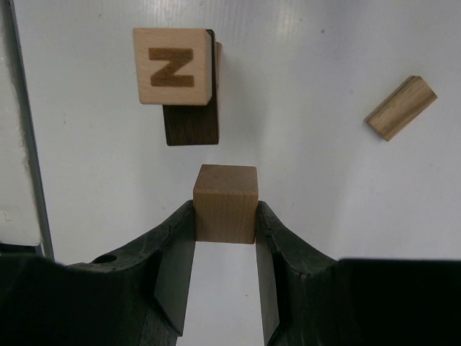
* **range the small cube at (225, 189) to the longer block at (413, 96) (metres):** 0.233
* **the small cube at (225, 189) grasp width (metres):** 0.029
* **true width of the longer block at (413, 96) (metres):** 0.033
* **camera-to-longer block at (413, 96) distance (metres):** 0.264
